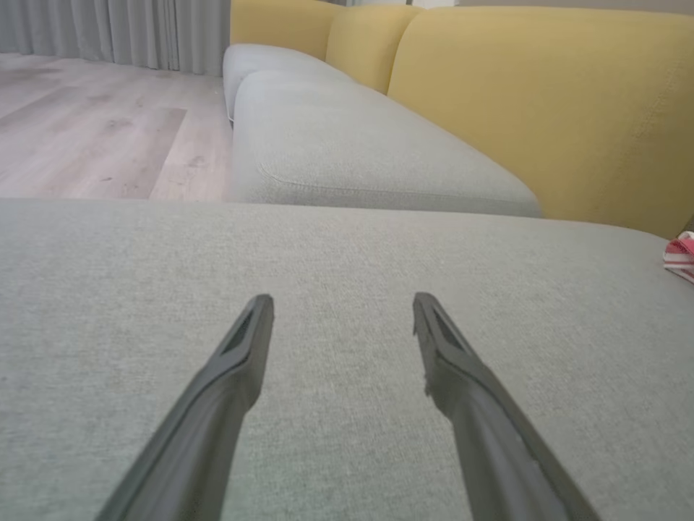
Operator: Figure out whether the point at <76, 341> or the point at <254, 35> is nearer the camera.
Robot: point at <76, 341>
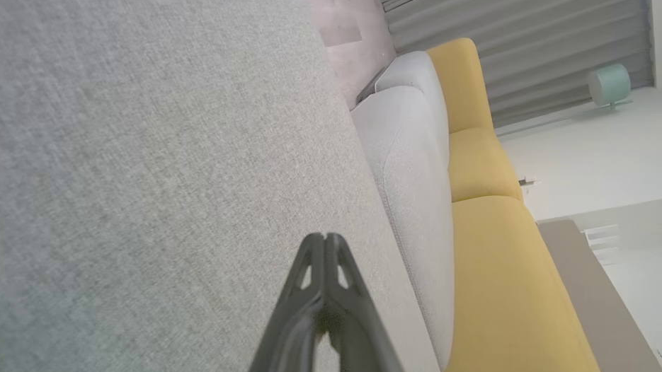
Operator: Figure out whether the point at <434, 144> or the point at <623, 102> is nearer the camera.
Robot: point at <434, 144>
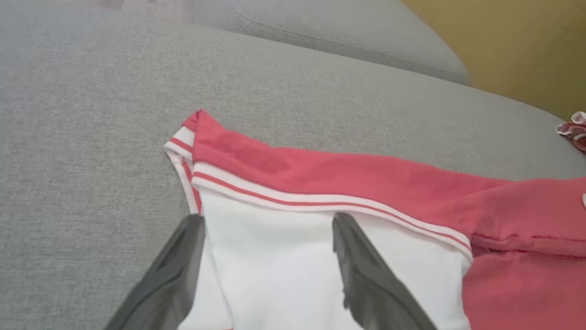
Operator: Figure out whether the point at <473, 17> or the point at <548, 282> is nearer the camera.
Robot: point at <548, 282>
